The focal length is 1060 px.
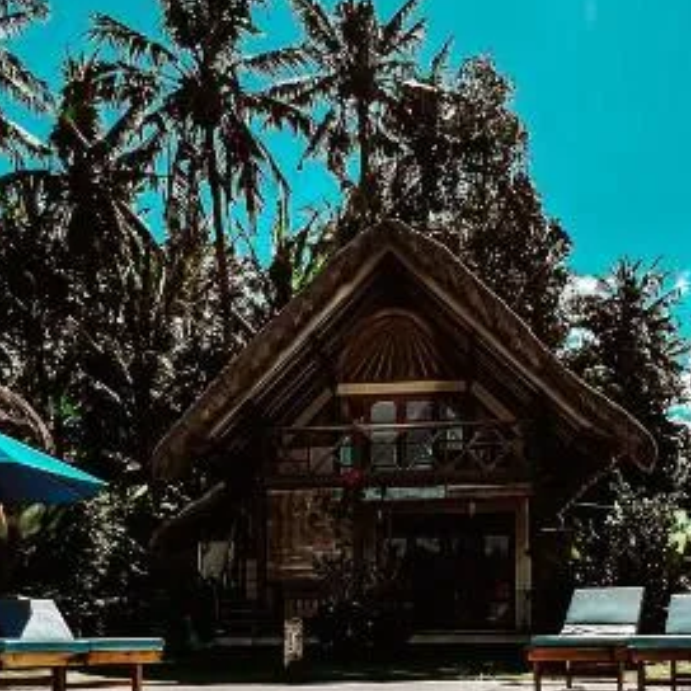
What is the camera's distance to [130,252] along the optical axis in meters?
26.1

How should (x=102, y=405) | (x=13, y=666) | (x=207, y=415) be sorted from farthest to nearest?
(x=102, y=405)
(x=207, y=415)
(x=13, y=666)

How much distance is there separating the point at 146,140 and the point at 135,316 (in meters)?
4.12

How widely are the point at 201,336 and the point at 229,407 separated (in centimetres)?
1017

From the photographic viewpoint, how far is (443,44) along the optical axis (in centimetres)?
3011

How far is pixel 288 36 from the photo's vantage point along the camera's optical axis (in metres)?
27.4

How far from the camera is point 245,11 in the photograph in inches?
970

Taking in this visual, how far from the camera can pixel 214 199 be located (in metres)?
23.9

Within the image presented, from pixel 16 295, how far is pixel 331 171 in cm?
843

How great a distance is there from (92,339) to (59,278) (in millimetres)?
1618

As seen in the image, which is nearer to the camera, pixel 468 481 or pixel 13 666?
pixel 13 666

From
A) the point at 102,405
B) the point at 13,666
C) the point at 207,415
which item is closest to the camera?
the point at 13,666

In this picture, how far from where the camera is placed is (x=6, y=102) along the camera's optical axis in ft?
89.3

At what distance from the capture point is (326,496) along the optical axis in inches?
676

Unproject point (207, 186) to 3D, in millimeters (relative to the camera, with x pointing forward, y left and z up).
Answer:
(27013, 3397, 3805)

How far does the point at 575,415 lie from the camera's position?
50.0 feet

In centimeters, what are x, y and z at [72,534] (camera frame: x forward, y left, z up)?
(1599, 417, -289)

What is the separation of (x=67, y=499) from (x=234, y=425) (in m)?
5.41

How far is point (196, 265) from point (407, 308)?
12.7 m

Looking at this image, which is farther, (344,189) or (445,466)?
(344,189)

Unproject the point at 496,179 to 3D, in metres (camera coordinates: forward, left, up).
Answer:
(27.81, -3.85, 4.13)

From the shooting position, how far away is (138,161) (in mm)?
25949

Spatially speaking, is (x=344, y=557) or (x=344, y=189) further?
(x=344, y=189)
